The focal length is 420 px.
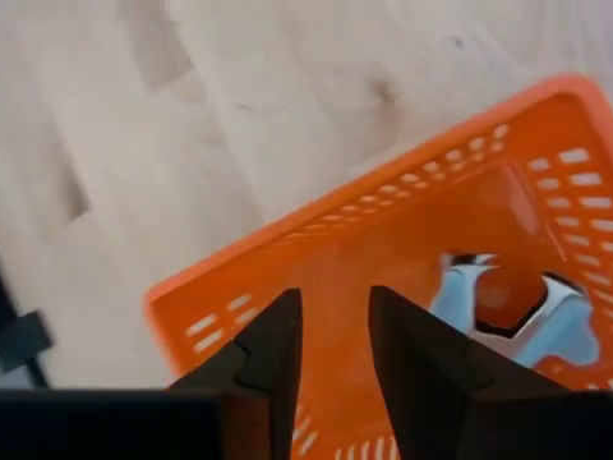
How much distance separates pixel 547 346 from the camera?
14.5cm

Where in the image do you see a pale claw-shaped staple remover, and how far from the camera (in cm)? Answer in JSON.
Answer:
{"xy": [560, 334], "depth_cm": 14.2}

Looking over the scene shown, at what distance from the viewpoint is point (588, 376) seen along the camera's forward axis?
0.516 feet

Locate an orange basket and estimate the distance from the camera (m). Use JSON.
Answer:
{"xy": [420, 243], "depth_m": 0.172}

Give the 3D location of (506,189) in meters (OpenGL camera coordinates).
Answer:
(0.076, 0.015, -0.159)

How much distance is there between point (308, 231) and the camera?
0.487 ft

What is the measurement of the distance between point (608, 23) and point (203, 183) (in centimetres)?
17.3

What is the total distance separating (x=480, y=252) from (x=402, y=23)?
96 millimetres

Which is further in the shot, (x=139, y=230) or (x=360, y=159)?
(x=139, y=230)

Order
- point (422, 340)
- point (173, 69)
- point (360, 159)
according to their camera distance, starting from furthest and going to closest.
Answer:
point (173, 69) > point (360, 159) > point (422, 340)

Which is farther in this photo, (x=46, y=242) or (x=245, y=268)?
(x=46, y=242)

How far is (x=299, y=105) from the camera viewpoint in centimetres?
18.3

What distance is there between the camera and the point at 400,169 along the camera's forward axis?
11.6cm

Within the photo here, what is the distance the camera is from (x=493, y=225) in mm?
162

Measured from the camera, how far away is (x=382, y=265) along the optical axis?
17.9 cm

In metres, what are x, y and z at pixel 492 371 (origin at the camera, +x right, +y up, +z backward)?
(0.028, -0.021, -0.063)

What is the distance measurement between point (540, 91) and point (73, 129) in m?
0.23

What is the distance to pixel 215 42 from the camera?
7.56 inches

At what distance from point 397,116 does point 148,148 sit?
128mm
